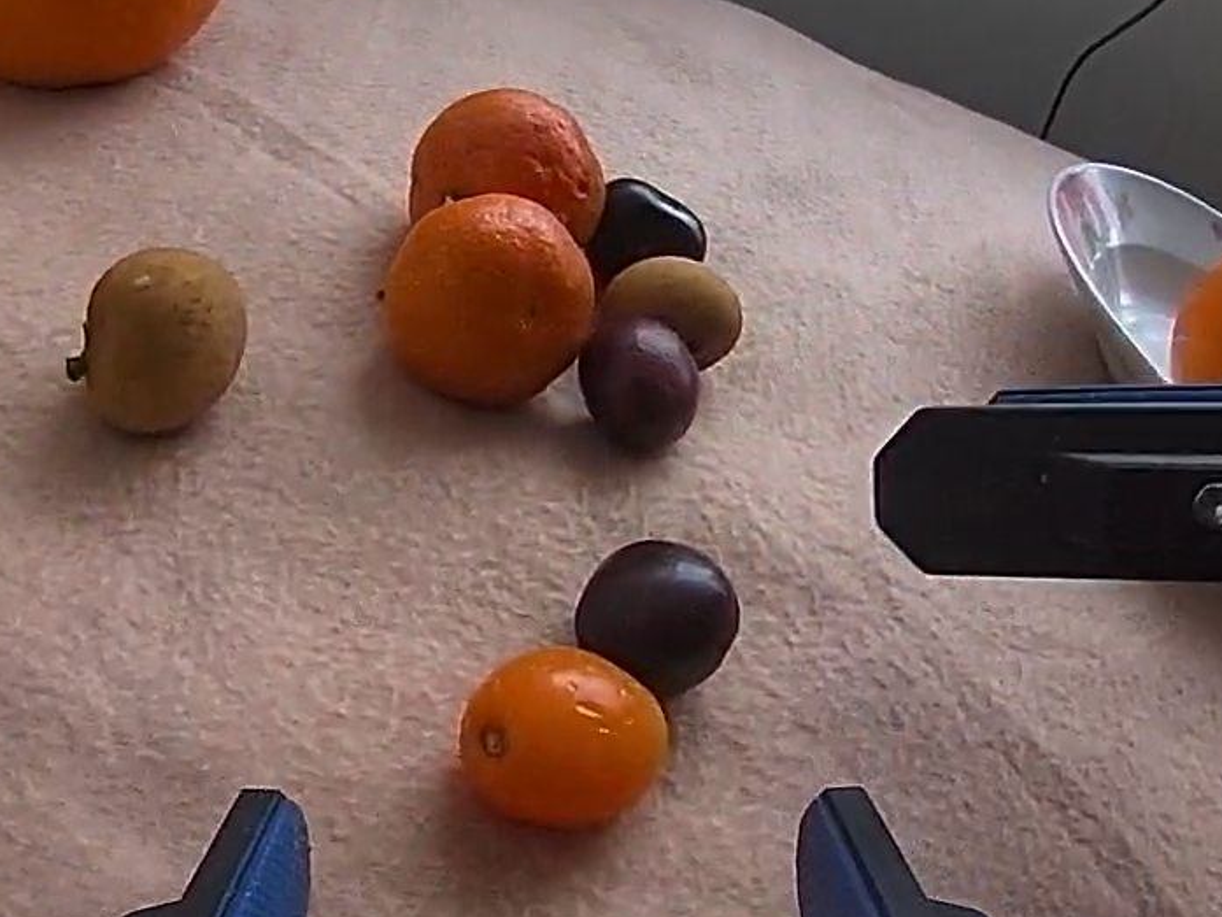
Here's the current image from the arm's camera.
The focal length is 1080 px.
> In the camera image, is the small orange fruit at pixel (560, 732) up or down from the plate at pixel (1135, 241)?
1. down
2. up
1
> For the brown fruit at pixel (667, 288) to reach the small orange fruit at pixel (560, 732), which vertical direction in the image does it need to move?
1. up
2. down
2
> Does the width of the small orange fruit at pixel (560, 732) exceed 1 cm?
1. Yes
2. No
1
> Determine if the plate at pixel (1135, 241) sits right or left of the brown fruit at pixel (667, 288) in the picture.
1. left
2. right
2
> Looking at this image, is the plate at pixel (1135, 241) placed to the right or the left of the small orange fruit at pixel (560, 732)?
1. left
2. right
2
